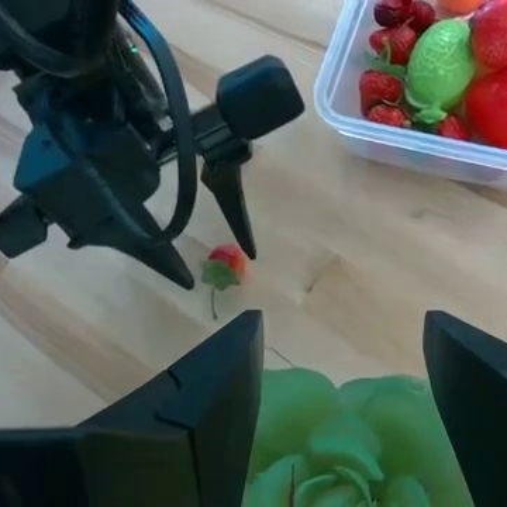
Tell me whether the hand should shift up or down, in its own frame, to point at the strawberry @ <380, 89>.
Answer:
Up
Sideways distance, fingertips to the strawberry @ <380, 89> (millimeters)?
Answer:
Right by 36 mm
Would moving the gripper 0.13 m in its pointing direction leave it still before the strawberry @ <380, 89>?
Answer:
Yes
